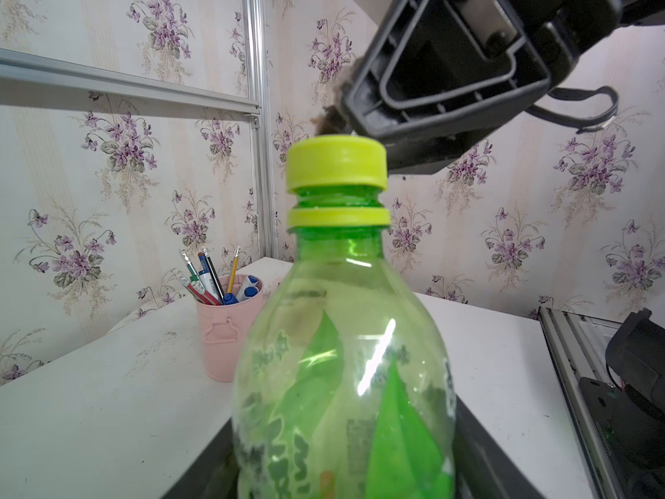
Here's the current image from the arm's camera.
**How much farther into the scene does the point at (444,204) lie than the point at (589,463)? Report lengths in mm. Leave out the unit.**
340

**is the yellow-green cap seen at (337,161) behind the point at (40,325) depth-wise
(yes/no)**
no

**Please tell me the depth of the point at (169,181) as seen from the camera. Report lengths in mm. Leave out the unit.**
615

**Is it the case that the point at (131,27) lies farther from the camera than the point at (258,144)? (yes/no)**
no

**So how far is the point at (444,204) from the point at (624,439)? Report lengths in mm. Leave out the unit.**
461

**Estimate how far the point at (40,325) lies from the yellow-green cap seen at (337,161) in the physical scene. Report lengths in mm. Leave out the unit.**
607

